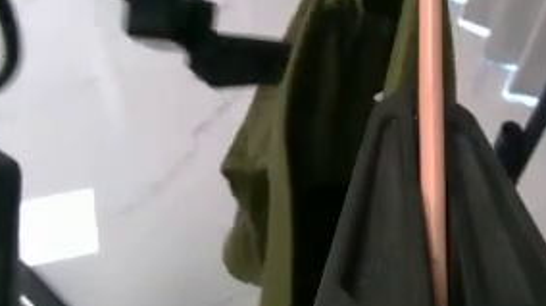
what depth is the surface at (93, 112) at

5.4 ft

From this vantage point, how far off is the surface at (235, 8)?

6.3 ft

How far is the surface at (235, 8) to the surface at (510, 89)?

2.8 ft

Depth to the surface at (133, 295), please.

4.4 ft

